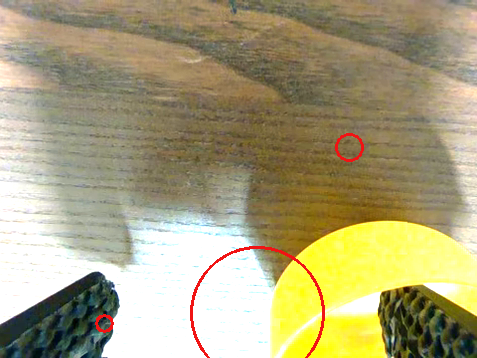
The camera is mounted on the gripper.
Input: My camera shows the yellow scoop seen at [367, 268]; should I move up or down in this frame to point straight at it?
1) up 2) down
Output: 1
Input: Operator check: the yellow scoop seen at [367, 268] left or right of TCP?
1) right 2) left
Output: 1
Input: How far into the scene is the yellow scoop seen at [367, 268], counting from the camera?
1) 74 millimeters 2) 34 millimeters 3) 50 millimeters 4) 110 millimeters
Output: 1
